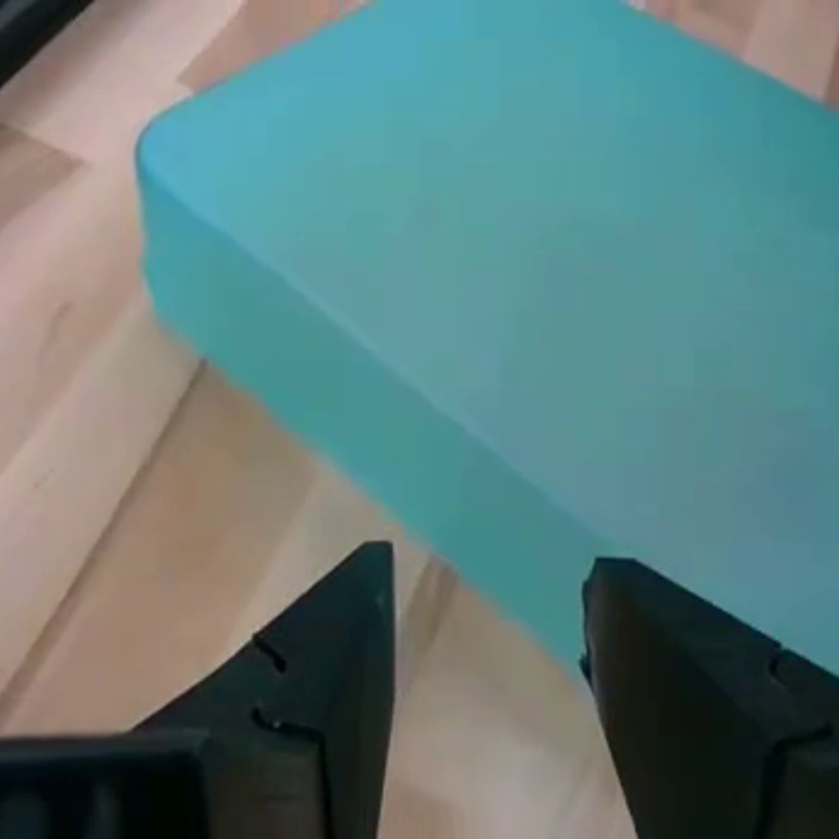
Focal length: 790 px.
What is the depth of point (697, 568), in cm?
18.4
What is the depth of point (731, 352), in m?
0.209
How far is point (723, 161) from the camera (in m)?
0.236
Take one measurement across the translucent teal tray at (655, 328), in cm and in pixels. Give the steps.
True span ≈ 18.5 cm
Edge pixels: (456, 562), (719, 54)
Span in pixels = √((719 - 456)² + (562 - 54)²) = 572 px
